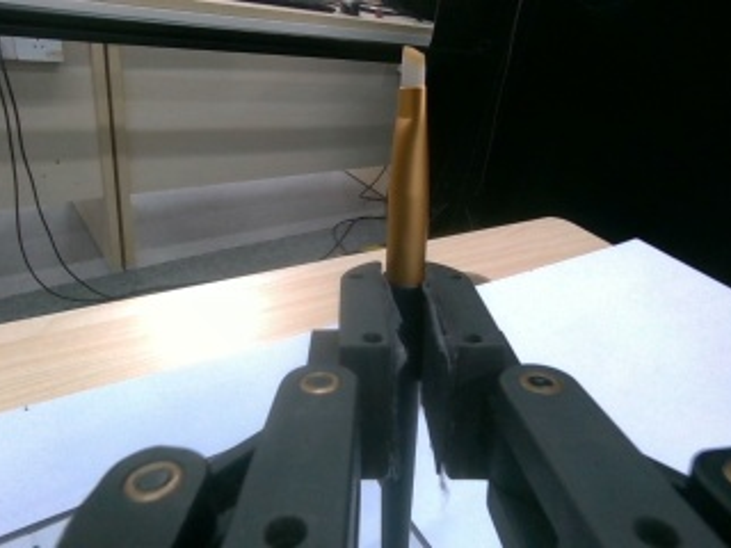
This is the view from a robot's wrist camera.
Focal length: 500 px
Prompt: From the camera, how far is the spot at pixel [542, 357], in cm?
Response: Around 35.8cm.

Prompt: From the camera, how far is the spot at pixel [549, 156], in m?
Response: About 1.383m.

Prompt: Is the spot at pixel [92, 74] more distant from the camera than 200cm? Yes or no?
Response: No

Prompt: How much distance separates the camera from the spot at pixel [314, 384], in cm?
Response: The camera is 7.1cm from the spot at pixel [314, 384].

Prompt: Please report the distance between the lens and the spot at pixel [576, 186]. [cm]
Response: Depth: 133.6cm.

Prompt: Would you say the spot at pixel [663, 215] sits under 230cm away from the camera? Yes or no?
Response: Yes

